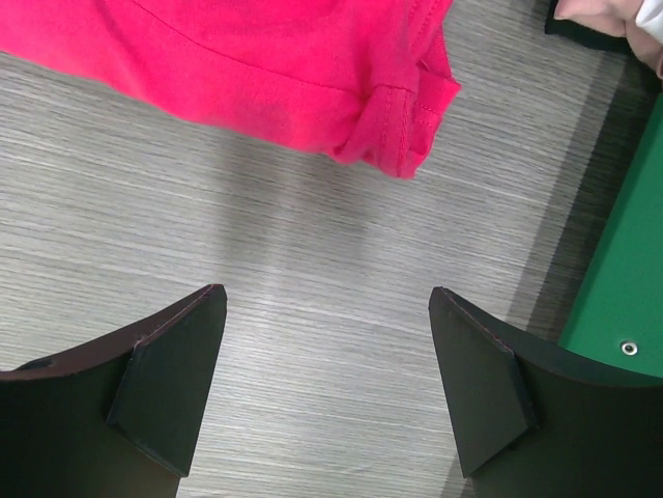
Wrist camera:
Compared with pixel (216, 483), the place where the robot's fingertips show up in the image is higher.
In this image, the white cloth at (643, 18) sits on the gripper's right.
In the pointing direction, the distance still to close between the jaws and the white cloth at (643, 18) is 3.8 inches.
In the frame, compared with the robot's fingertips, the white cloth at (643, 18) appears higher.
